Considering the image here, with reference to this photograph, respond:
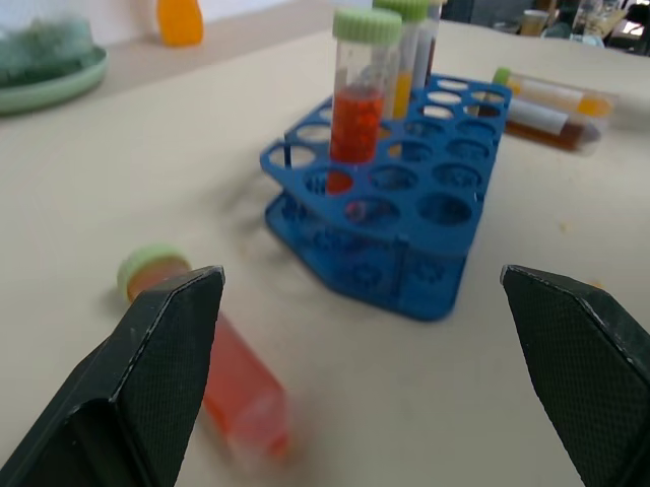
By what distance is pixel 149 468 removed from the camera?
6.3cm

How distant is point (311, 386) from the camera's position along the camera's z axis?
0.565 feet

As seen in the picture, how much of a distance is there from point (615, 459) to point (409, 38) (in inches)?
9.82

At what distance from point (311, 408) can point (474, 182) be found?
0.153 meters

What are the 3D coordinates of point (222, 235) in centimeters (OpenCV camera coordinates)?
(-6.4, -0.5, 24.9)

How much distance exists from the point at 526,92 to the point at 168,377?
45.0 cm

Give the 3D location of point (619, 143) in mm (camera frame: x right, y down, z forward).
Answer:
(270, -93, 366)

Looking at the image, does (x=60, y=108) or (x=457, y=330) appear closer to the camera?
(x=457, y=330)

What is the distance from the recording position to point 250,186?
29.2cm

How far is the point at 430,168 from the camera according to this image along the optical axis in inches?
9.09

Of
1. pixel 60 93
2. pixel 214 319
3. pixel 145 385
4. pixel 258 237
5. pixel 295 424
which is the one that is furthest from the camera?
pixel 60 93

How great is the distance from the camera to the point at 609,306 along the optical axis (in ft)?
0.231

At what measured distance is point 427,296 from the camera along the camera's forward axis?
212 mm

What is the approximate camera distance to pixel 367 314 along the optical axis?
20.6cm

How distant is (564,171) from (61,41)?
19.19 inches

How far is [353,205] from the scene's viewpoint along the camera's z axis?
208 mm

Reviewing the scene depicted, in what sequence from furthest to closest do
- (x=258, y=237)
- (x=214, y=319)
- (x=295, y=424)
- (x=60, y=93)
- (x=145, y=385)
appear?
(x=60, y=93)
(x=258, y=237)
(x=295, y=424)
(x=214, y=319)
(x=145, y=385)

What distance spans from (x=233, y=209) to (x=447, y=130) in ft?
0.508

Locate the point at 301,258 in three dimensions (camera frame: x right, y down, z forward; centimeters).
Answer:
(-1.4, 0.8, 23.6)

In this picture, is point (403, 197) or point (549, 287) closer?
point (549, 287)

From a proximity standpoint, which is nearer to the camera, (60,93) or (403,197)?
(403,197)

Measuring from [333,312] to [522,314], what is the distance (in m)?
0.123

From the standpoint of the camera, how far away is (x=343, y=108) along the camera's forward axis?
21.6 cm
